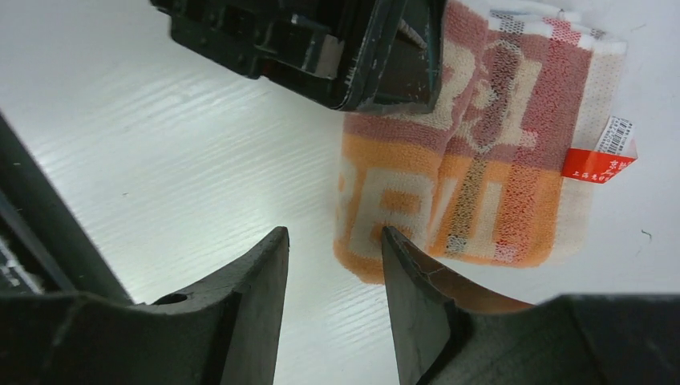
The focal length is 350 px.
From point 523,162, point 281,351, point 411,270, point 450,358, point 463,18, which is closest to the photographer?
point 450,358

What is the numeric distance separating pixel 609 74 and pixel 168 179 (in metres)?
0.239

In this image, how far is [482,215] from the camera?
18.8 cm

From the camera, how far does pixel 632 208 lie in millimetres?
208

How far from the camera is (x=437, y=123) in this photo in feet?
0.517

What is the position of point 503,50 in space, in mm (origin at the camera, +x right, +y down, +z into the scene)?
(80, -70, 168)

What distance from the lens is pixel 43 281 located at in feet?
0.674

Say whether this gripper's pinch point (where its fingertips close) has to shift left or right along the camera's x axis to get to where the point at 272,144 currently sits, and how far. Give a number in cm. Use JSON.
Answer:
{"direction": "left", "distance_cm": 3.5}

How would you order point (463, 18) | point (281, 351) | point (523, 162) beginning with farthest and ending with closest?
point (281, 351), point (523, 162), point (463, 18)

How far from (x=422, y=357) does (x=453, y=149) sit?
0.122 metres

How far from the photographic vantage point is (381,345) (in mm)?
226

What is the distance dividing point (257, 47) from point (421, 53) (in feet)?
0.220

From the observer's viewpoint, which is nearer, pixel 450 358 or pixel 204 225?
pixel 450 358

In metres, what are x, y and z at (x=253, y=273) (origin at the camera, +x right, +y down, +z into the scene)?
(-0.023, 0.021, 0.092)

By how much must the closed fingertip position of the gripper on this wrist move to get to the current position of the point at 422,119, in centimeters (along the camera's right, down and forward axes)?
(3.9, -5.0, 0.5)

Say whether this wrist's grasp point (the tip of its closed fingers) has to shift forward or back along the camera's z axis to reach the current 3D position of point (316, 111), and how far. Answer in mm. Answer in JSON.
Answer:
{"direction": "forward", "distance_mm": 37}

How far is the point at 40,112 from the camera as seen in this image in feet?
0.597

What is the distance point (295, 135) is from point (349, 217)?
57mm

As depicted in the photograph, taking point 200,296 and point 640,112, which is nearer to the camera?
point 200,296

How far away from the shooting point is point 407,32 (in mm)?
108

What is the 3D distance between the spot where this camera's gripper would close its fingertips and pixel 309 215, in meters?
0.054

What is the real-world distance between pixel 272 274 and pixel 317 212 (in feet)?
0.306

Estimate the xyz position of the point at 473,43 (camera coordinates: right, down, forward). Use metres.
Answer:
(0.062, -0.069, 0.159)

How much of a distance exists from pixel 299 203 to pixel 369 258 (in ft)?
0.180

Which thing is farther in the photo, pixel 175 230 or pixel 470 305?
pixel 175 230

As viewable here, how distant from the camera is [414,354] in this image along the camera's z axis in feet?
0.282

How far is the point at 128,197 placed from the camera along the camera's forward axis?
195 millimetres
